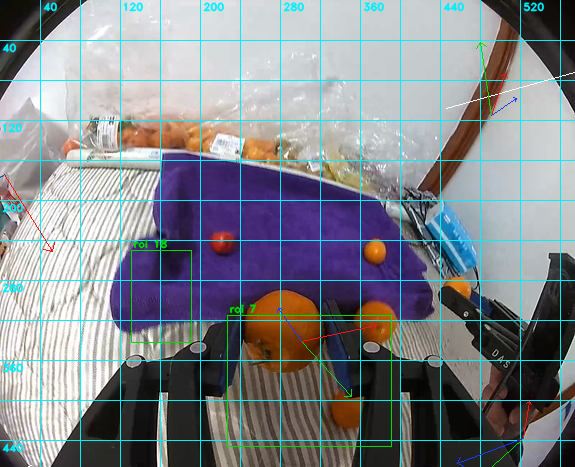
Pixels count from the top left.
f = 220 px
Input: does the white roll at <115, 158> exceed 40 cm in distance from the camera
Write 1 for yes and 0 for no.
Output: 0
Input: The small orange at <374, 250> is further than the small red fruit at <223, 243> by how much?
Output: about 7.4 cm
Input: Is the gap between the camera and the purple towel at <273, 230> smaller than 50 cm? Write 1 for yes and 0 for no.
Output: 1
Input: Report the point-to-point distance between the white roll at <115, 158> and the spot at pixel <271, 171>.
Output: about 24.3 cm
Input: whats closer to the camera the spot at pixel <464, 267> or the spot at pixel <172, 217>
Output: the spot at pixel <172, 217>
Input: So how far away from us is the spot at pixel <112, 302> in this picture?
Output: about 13.0 cm
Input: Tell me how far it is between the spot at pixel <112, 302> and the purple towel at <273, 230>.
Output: about 19.7 cm
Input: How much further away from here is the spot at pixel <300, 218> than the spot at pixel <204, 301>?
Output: about 14.9 cm
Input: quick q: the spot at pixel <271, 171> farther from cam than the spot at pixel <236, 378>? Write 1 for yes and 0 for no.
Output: 1
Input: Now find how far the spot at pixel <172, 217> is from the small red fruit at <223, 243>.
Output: about 5.7 cm
